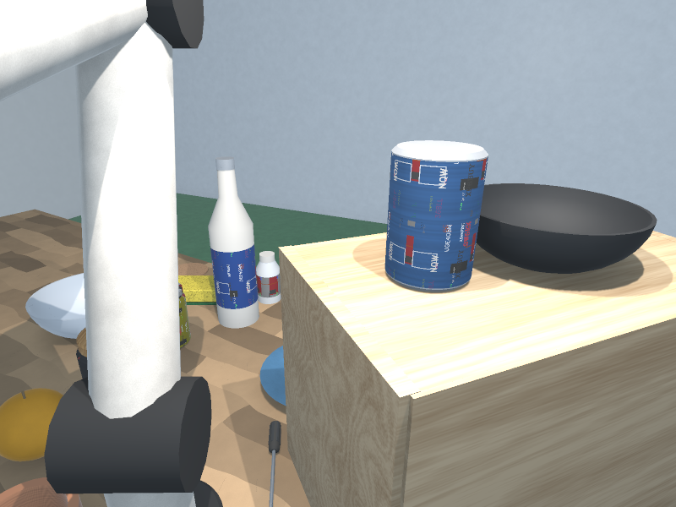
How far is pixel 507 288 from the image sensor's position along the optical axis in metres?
0.358

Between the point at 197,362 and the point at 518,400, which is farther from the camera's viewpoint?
the point at 197,362

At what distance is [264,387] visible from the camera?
617mm

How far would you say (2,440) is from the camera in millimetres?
484

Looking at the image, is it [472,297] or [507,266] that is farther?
[507,266]

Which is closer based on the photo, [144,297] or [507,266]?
[144,297]

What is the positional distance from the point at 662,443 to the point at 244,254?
1.970ft

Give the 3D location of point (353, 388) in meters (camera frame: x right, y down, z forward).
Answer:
(0.011, 0.092, 0.298)

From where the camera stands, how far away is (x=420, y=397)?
0.237 metres

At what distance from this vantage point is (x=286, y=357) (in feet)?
1.547

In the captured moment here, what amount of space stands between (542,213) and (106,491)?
0.476 m

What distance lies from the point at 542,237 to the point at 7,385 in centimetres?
74.6

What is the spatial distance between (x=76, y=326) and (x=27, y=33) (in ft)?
1.995

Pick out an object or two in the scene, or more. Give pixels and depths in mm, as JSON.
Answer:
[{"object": "screwdriver", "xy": [274, 449], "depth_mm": 528}, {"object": "can", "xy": [433, 213], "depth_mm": 322}, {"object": "bowl", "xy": [563, 218], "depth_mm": 458}, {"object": "bottle", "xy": [232, 253], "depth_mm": 738}]

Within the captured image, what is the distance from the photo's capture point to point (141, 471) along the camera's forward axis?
1.061 ft

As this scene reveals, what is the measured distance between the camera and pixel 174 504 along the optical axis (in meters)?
0.371

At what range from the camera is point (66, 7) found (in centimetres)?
22.4

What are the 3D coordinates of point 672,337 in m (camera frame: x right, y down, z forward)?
(0.250, 0.063, 0.326)
